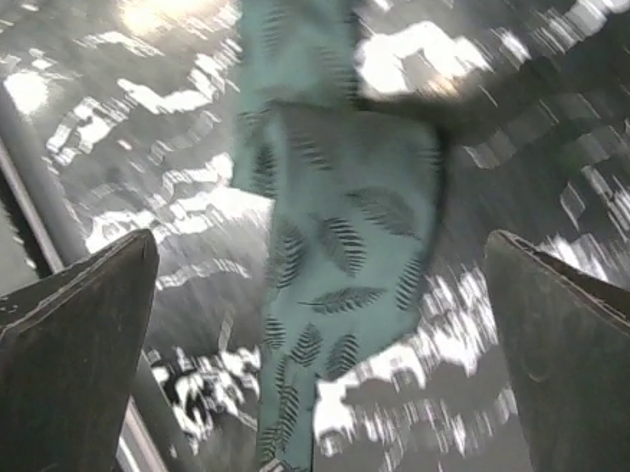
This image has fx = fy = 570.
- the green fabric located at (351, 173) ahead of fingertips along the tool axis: 7.9 cm
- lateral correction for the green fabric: right
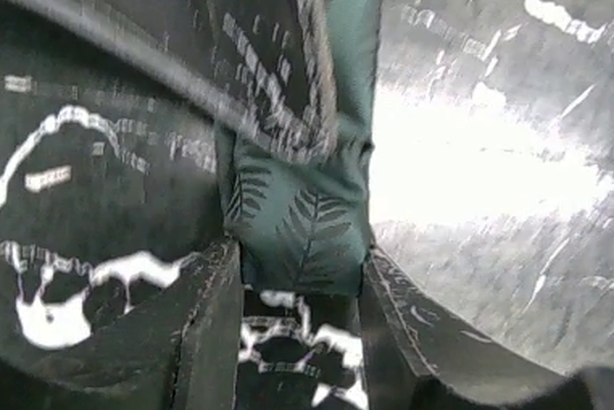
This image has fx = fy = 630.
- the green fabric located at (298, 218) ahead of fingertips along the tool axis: 0.9 cm
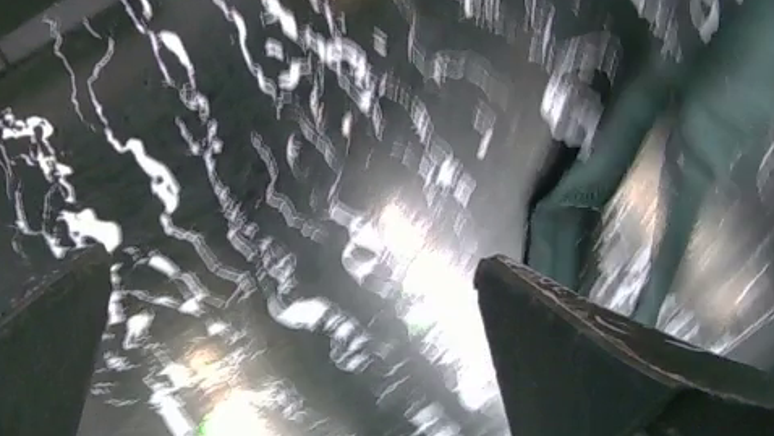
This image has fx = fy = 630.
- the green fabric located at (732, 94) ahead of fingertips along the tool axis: 24.0 cm
